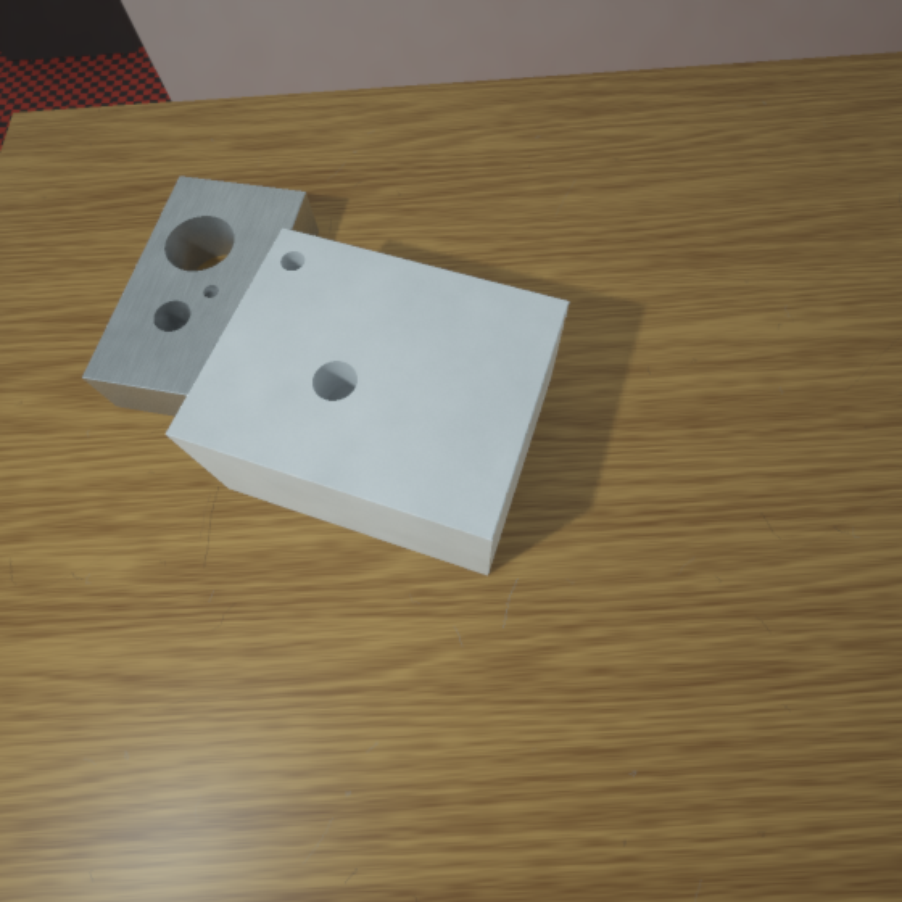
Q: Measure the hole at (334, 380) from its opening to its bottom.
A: 1 inch.
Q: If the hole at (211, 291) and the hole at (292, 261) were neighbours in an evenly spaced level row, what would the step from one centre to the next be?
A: 2 inches.
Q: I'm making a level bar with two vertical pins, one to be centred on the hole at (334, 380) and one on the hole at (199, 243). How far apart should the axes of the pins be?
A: 5 inches.
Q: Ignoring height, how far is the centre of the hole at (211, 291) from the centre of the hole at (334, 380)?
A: 4 inches.
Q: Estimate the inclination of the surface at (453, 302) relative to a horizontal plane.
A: 0 degrees.
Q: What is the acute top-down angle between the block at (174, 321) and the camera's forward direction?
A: 16 degrees.
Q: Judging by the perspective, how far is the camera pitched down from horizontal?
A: 67 degrees.
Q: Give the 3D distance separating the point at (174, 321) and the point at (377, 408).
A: 6 inches.
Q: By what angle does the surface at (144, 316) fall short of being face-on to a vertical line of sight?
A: 0 degrees.
